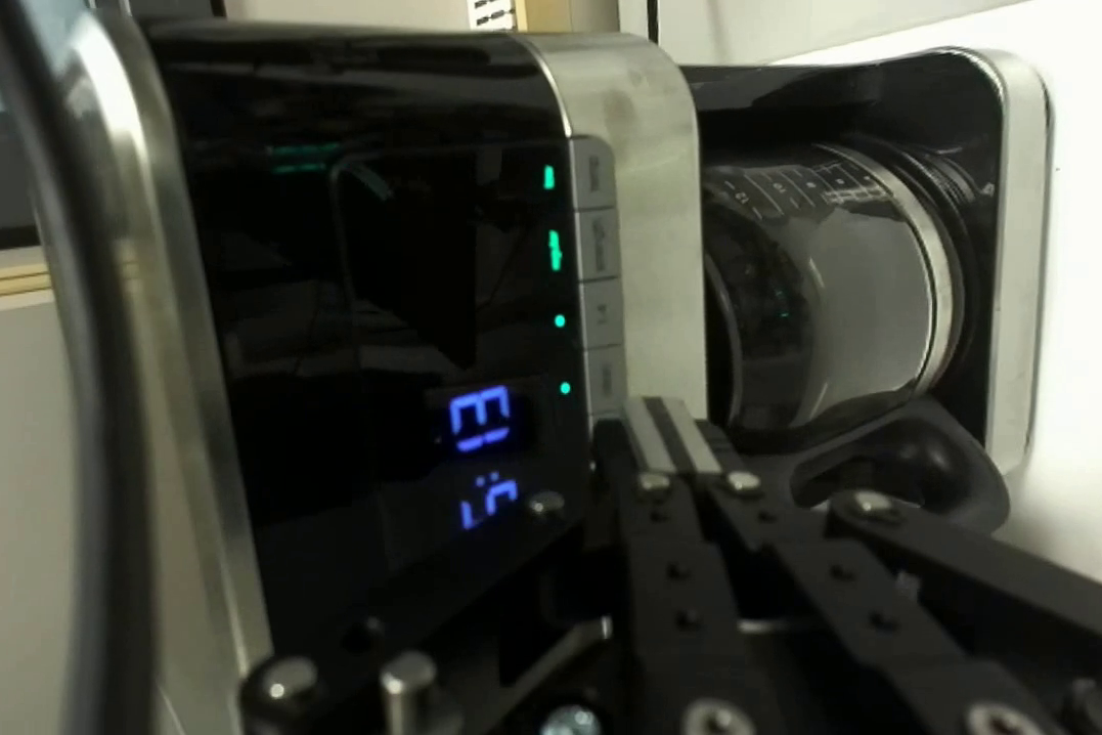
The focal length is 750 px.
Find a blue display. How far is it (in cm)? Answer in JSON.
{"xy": [486, 431], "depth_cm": 16.8}
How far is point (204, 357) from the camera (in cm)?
13.7
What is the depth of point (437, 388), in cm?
16.0
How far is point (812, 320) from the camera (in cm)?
26.8
